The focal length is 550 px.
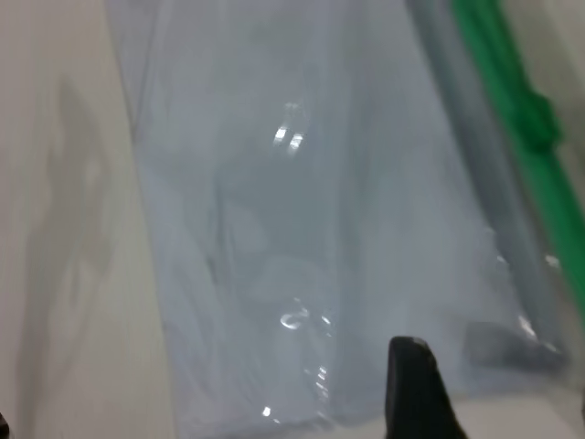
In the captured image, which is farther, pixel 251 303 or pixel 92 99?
pixel 92 99

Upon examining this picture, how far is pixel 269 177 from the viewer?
25.1cm

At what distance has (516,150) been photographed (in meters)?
0.15

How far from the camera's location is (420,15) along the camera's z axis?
0.614 ft

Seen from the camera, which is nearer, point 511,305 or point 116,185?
point 511,305

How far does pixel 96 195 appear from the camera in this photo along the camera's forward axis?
0.41 m

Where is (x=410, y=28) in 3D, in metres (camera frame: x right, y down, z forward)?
(0.042, -0.066, 0.190)

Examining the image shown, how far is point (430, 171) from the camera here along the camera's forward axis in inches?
7.25

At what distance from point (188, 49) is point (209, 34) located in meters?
0.02

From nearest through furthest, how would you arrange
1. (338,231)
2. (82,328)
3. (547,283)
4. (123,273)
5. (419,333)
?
(547,283)
(419,333)
(338,231)
(123,273)
(82,328)

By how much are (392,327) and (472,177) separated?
6.0 cm

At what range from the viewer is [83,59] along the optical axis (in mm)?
429

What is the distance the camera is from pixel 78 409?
434 millimetres

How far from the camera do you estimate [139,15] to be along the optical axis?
35.3 cm

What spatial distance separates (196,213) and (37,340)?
1.001ft

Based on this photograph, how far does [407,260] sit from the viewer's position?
0.19m

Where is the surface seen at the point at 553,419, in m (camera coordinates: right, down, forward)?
(0.073, 0.053, 0.153)

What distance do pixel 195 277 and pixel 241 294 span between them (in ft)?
0.15

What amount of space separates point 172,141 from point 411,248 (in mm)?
179

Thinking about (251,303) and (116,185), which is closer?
(251,303)

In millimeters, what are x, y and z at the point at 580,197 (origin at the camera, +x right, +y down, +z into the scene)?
(78, -7, 149)

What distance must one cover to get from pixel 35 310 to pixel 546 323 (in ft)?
1.58

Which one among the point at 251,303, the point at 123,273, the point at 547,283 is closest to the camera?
the point at 547,283
